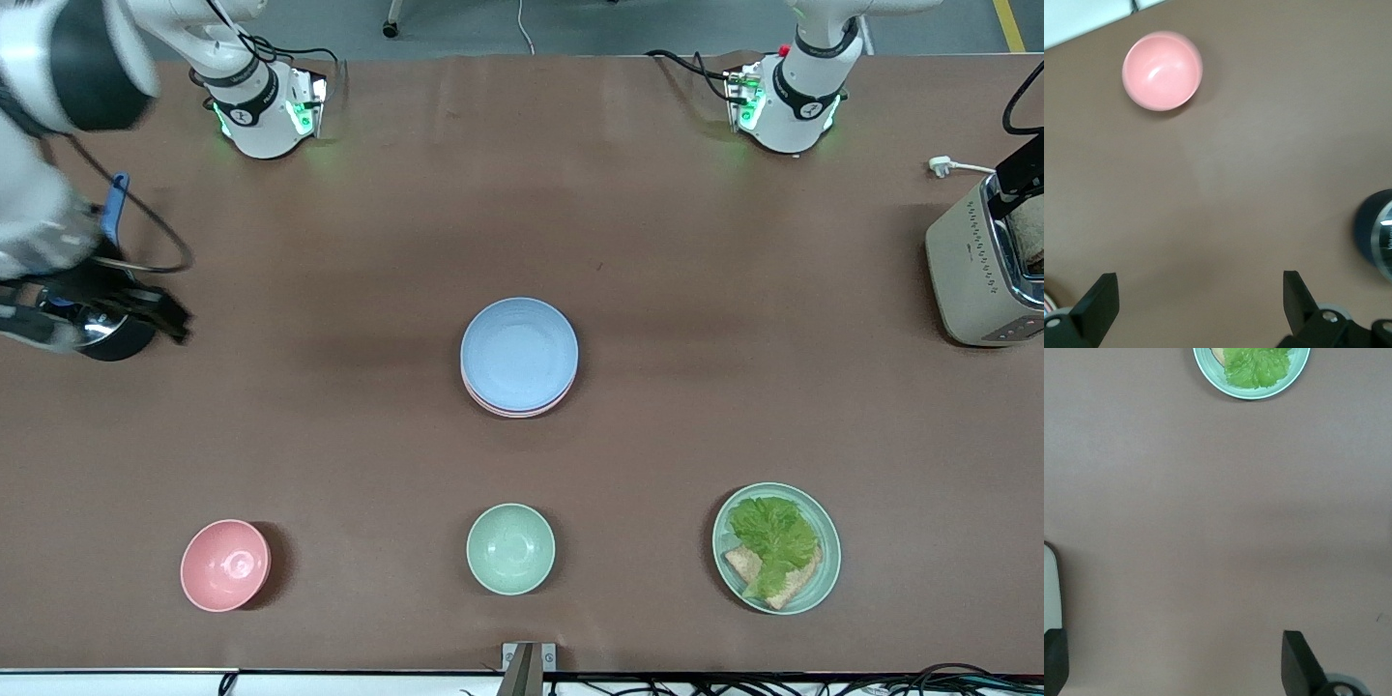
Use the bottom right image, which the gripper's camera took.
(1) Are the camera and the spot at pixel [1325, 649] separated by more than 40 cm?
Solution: Yes.
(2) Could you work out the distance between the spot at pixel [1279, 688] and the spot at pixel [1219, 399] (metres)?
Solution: ~0.557 m.
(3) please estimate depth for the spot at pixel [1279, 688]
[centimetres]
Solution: ~72.1 cm.
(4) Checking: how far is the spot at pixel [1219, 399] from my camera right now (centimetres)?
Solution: ~63.1 cm.
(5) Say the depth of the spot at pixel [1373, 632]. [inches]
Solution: ~28.2 in.
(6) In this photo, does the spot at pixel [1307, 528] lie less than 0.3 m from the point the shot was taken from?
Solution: No.
